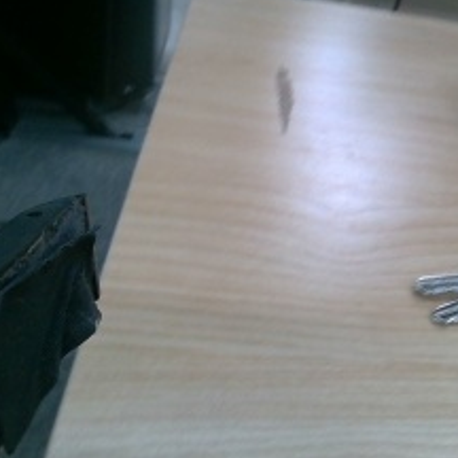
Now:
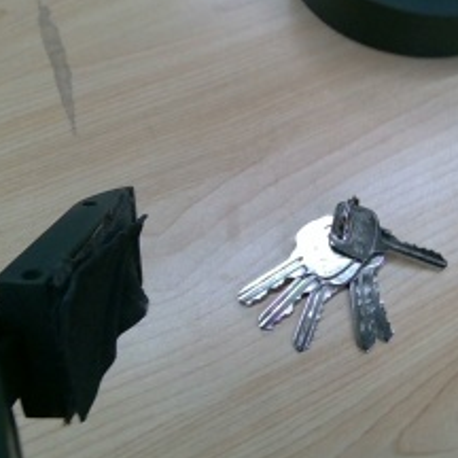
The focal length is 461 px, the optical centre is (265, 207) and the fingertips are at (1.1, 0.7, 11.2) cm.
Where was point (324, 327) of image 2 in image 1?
out of view
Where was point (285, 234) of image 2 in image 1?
out of view
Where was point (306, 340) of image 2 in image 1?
out of view
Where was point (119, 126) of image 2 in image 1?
[323, 142]
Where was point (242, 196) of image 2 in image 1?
[428, 221]
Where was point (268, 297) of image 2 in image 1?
[446, 297]
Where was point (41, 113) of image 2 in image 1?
[259, 113]
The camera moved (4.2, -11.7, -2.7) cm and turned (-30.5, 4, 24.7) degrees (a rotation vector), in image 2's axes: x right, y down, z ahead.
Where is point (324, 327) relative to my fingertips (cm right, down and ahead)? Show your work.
Same point in image 1: out of view, so can't triangulate
Depth by eye: about 18.1 cm
Right of the camera = (x - centre x) * depth / focal length = (324 - 265) * 18.1 / 461 = 2.3 cm
Down from the camera = (y - centre y) * depth / focal length = (327 - 207) * 18.1 / 461 = 4.7 cm
Offset = (right, down, depth) - fingertips = (2.3, 4.7, 18.1) - (1.1, 0.7, 11.2) = (1.2, 4.0, 6.9) cm
Between the fingers? no
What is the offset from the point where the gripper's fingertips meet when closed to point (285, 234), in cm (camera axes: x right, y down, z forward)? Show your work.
Same point in image 1: out of view, so can't triangulate
Depth by eye: about 19.6 cm
Right of the camera = (x - centre x) * depth / focal length = (285 - 265) * 19.6 / 461 = 0.9 cm
Down from the camera = (y - centre y) * depth / focal length = (234 - 207) * 19.6 / 461 = 1.1 cm
Offset = (right, down, depth) - fingertips = (0.9, 1.1, 19.6) - (1.1, 0.7, 11.2) = (-0.2, 0.4, 8.4) cm
Between the fingers? no
